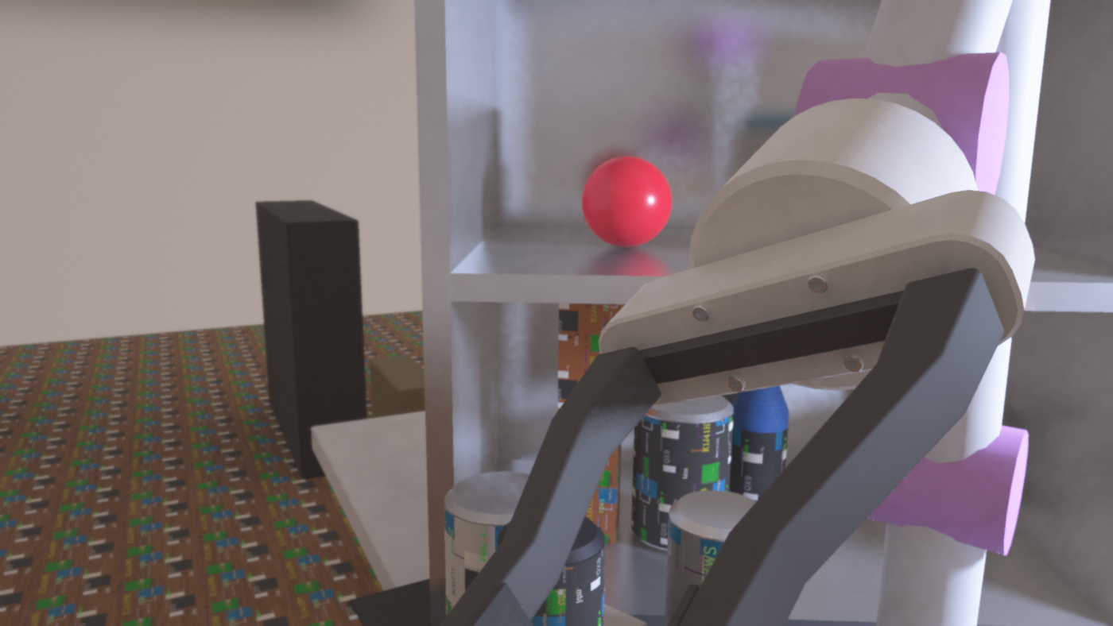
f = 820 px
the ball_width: 6.4 cm
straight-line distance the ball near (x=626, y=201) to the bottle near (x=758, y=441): 23.1 cm
